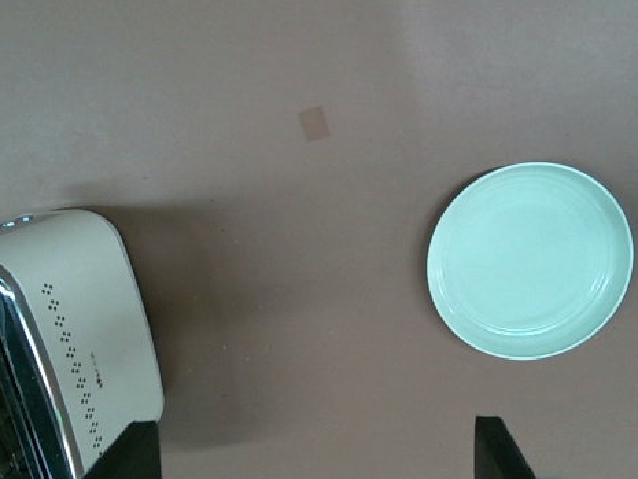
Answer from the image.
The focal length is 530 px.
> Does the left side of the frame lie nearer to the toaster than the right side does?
Yes
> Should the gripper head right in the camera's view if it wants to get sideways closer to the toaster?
No
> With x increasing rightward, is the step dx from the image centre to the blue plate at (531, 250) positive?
Yes
